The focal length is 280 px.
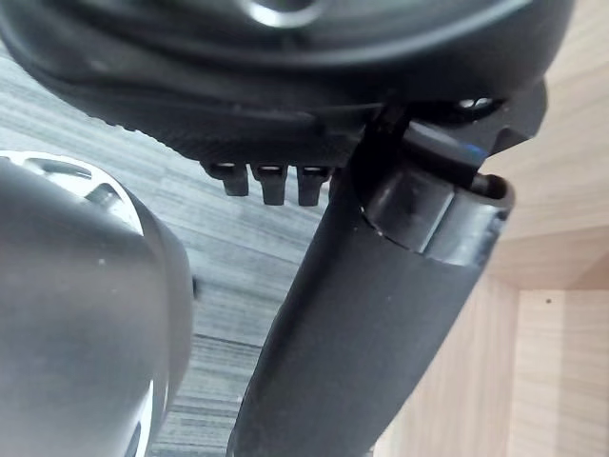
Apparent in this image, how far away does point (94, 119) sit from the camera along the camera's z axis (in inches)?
20.98

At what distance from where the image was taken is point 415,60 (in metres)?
0.040

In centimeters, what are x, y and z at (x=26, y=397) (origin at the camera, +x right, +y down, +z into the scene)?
(-7.6, 4.0, 7.4)

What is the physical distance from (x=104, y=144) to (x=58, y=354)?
0.595 metres

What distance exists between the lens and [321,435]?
6.1cm

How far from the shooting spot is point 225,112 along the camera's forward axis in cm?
5.2

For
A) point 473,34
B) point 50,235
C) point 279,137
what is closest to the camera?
point 473,34

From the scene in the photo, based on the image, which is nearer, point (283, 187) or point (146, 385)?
point (146, 385)

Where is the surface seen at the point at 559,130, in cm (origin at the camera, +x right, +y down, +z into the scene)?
(28.4, -13.0, 33.0)

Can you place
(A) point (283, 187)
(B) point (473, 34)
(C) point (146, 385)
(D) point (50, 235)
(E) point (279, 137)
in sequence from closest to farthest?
(B) point (473, 34) < (E) point (279, 137) < (D) point (50, 235) < (C) point (146, 385) < (A) point (283, 187)

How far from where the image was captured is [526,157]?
37.7 centimetres

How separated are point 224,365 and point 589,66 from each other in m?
0.671

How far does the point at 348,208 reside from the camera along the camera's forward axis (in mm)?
48

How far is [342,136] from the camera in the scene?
0.066 meters

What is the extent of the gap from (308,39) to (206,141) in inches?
1.73

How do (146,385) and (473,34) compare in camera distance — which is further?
(146,385)

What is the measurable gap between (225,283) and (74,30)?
0.577m

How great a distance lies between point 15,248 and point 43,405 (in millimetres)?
44

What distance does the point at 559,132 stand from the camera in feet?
1.089

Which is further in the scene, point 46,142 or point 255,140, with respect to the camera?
point 46,142

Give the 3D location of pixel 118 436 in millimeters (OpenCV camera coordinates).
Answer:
(-70, 68, 101)

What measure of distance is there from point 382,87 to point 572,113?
39.3 cm

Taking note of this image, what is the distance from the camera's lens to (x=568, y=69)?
10.82 inches
